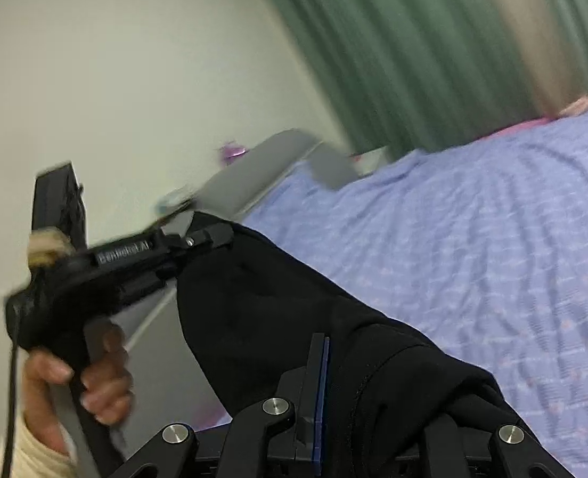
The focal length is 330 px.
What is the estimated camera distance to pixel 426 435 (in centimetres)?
6.4

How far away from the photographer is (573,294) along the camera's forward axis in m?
0.43

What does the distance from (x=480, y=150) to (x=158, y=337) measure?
1408 millimetres

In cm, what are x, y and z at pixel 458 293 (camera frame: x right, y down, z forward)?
(34.4, 11.5, 62.5)

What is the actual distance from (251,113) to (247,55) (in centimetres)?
46.1

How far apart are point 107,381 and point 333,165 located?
155.7 centimetres

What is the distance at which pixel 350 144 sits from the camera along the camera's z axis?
2505mm

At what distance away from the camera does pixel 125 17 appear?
1.26m

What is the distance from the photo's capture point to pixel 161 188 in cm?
134.9

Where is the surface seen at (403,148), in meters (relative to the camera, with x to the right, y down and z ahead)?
(0.800, -0.682, 2.283)

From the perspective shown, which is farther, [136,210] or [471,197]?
[136,210]

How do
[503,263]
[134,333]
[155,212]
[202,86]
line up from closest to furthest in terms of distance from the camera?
[503,263] → [134,333] → [155,212] → [202,86]

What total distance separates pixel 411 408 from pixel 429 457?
1.8 centimetres

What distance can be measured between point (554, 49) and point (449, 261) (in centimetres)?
189.8

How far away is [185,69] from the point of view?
5.005 ft

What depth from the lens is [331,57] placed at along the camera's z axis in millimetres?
2127

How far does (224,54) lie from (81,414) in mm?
2024

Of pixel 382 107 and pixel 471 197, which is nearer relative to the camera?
pixel 471 197

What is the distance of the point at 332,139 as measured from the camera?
8.017 ft

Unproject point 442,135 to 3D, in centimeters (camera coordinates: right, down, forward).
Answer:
(104.6, -76.1, 211.7)

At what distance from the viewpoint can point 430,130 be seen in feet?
7.01

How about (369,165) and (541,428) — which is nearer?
(541,428)

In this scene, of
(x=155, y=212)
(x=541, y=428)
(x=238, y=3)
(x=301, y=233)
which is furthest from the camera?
(x=238, y=3)
